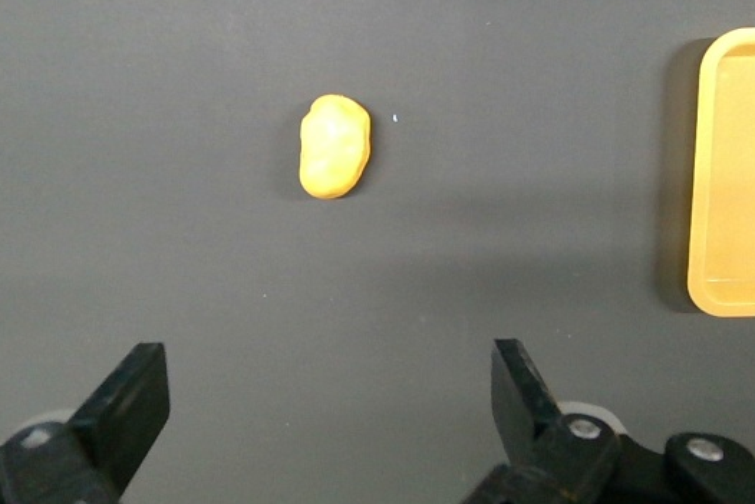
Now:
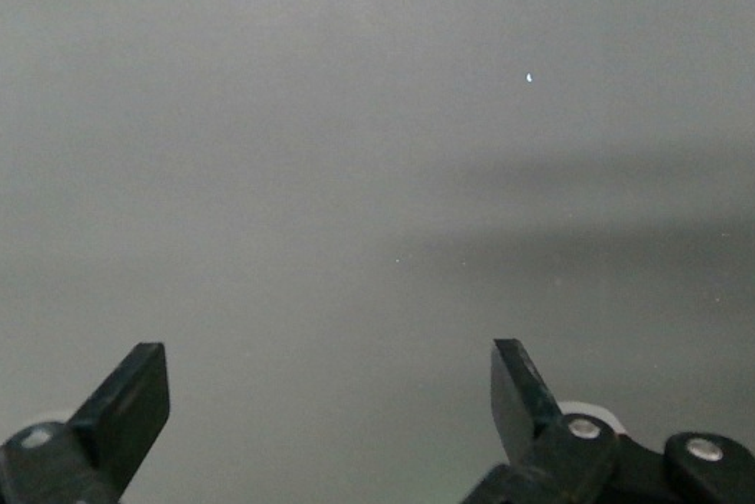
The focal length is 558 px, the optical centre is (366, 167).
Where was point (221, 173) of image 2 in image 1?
[83, 201]
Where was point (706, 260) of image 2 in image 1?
[559, 298]
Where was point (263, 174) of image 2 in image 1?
[127, 204]
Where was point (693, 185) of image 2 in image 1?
[546, 227]
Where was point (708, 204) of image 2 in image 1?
[559, 245]
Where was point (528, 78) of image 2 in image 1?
[394, 118]
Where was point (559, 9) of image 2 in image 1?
[423, 54]
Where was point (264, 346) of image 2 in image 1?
hidden
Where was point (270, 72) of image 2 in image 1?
[138, 100]
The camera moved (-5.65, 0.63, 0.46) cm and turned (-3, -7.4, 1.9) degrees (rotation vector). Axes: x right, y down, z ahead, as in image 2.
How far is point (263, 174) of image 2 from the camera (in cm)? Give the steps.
In image 1: (127, 204)
Lens distortion: small
Without the rotation = (127, 204) rotated by (3, 7.4, -1.9) degrees = (209, 180)
Shift in x = 209 - 263 = -54 px
Pixels from centre = 209 - 366 = -157 px
Depth = (focal length · move right - pixels from centre · move ahead) / shift = (558 · (-5.65) - (-157) · 0.46) / (-54) = (-3152.7 - (-72.22)) / (-54) = -3080.48 / (-54) = 57.0 cm
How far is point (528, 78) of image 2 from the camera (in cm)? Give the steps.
In image 1: (394, 118)
Lens distortion: small
Without the rotation = (394, 118) rotated by (3, 7.4, -1.9) degrees = (465, 85)
Shift in x = 465 - 528 = -63 px
Pixels from centre = 465 - 366 = 99 px
Depth = (focal length · move right - pixels from centre · move ahead) / shift = (558 · (-5.65) - 99 · 0.46) / (-63) = (-3152.7 - 45.54) / (-63) = -3198.24 / (-63) = 50.8 cm
